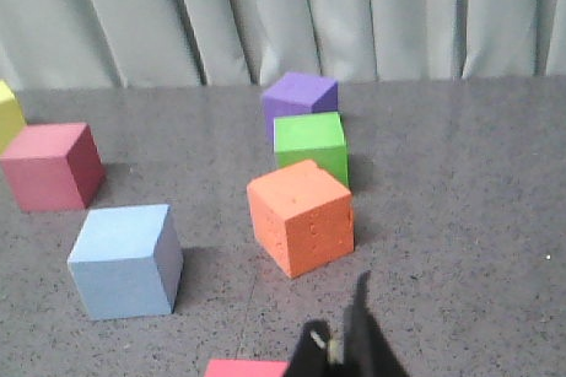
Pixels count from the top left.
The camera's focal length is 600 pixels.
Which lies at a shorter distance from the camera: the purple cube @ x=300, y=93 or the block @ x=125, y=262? the block
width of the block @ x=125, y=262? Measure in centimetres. ~8.7cm
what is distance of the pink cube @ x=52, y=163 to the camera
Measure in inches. ~21.0in
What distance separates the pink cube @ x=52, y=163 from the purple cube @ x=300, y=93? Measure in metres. ~0.237m
